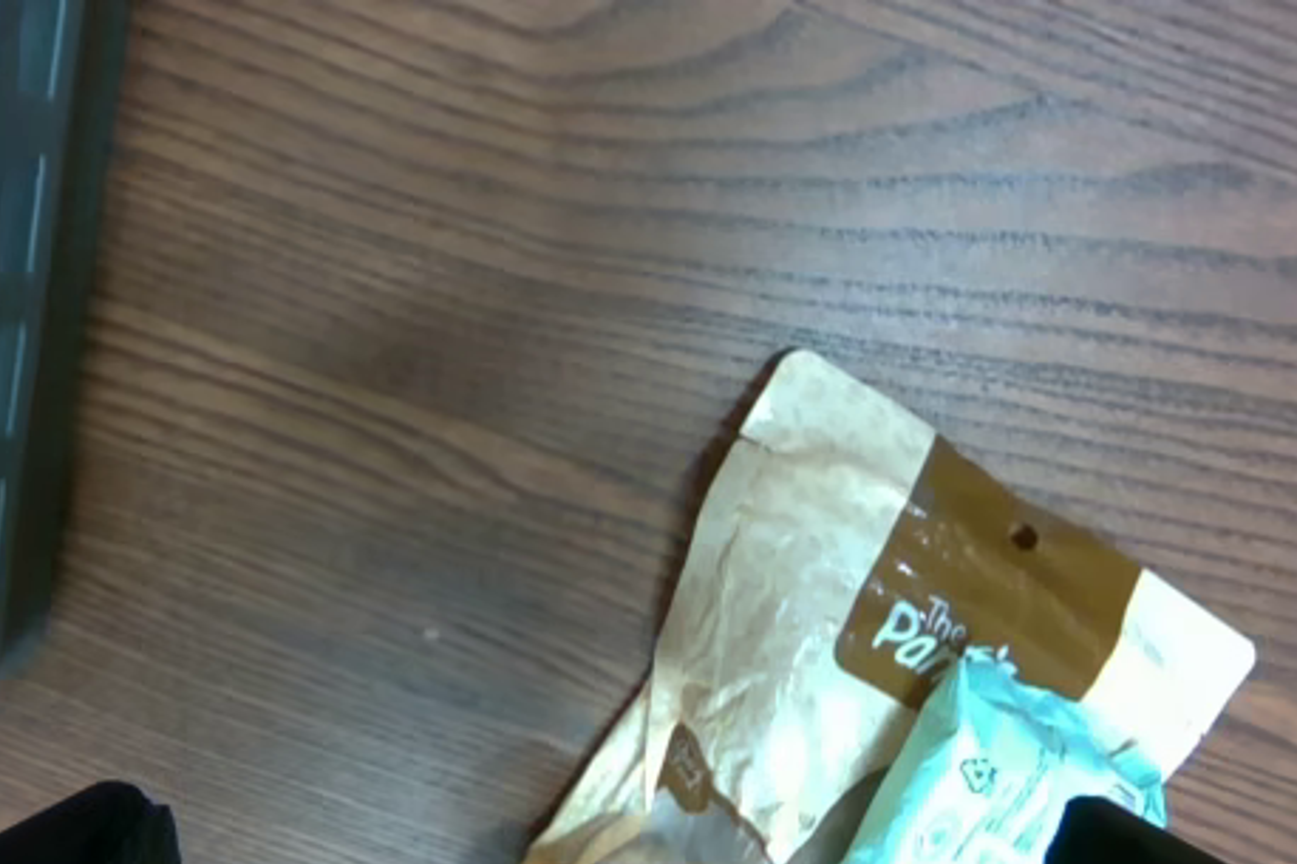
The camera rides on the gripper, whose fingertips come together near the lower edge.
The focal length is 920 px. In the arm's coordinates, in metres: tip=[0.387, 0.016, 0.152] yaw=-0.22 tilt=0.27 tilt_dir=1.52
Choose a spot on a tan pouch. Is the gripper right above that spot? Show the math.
Tan pouch: at (867, 565)
Where the gripper would land: (620, 523)
Offset right in the picture ~ 0.060 m
Offset up in the picture ~ -0.003 m
Picture right, in the arm's axes = (cos(yaw), sin(yaw)) = (cos(-0.22), sin(-0.22)) = (0.976, -0.218)
Picture up, in the arm's axes = (-sin(yaw), cos(yaw)) = (0.218, 0.976)
Move = offset right * picture right + offset up * picture up = 0.060 * (0.976, -0.218) + (-0.003) * (0.218, 0.976) = (0.058, -0.016) m
Goal = tip + move = (0.387, 0.016) + (0.058, -0.016) = (0.445, 0.000) m
Length of the move = sqrt(0.058**2 + (-0.016)**2) = 0.060 m
Lined up (within 0.02 m)? 0.060 >= 0.02, so no
